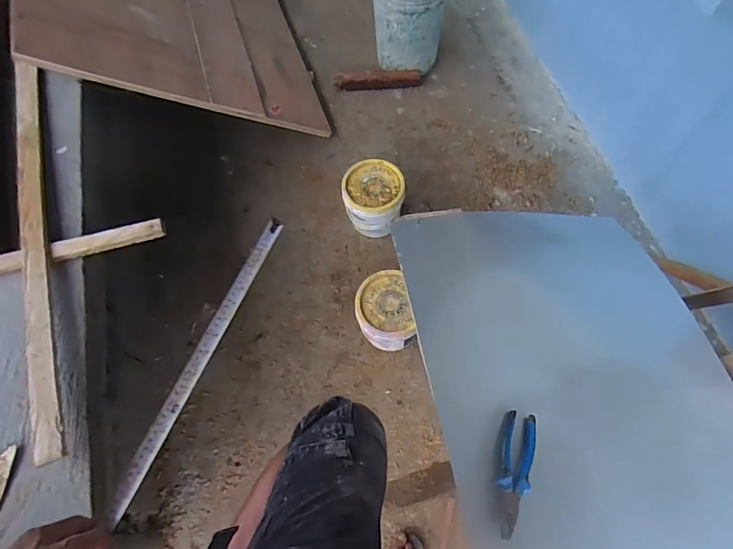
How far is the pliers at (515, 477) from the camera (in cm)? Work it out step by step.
Opposite edges: (516, 410), (505, 539)
Actual size parallel to the image plane ≈ 21.3 cm
Size in pixels = √((516 - 505)² + (539 - 410)²) = 129 px
Focal length ≈ 440 px
Depth = focal length · actual size / size in pixels = 440 · 21.3 / 129 = 72.7 cm
